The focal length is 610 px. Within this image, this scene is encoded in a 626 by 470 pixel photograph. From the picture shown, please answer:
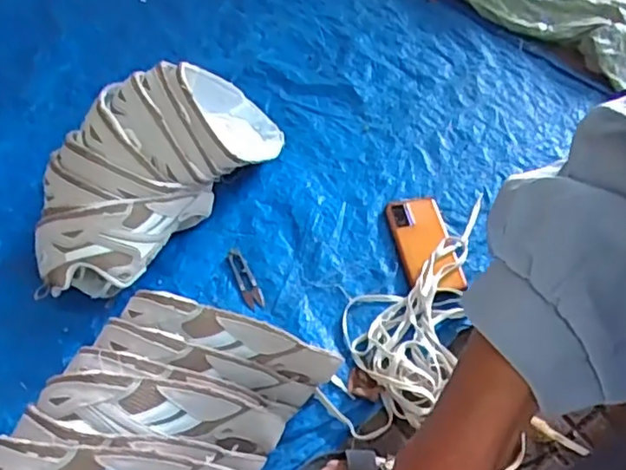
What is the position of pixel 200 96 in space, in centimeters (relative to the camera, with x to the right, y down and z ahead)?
(-16.6, -20.5, 90.5)

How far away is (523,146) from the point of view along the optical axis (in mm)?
991

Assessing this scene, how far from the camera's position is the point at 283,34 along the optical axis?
3.749 feet

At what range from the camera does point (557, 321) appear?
27.4 centimetres

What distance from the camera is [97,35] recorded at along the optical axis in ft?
3.690

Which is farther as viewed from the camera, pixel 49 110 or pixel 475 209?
pixel 49 110

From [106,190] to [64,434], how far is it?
0.310 meters

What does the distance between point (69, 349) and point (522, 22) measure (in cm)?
97.0

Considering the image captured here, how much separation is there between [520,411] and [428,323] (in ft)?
1.649

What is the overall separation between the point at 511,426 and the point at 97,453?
0.393 m

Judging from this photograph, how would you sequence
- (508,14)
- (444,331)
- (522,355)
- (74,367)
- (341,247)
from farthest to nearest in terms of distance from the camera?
1. (508,14)
2. (341,247)
3. (444,331)
4. (74,367)
5. (522,355)

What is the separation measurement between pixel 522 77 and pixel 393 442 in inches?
28.25

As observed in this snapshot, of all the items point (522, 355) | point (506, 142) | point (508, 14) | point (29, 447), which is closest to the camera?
point (522, 355)

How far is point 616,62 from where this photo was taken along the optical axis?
3.524ft

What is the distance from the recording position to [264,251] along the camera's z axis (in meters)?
0.850

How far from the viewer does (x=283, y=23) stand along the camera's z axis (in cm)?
115.0

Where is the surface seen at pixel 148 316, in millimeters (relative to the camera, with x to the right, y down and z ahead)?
(-165, 82, 615)

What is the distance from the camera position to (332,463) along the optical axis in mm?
647

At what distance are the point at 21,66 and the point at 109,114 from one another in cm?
47.1

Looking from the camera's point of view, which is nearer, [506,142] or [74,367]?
[74,367]

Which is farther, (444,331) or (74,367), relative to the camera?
(444,331)

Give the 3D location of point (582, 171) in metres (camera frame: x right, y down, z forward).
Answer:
(0.130, -0.031, 0.295)

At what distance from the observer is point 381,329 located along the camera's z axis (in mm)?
764
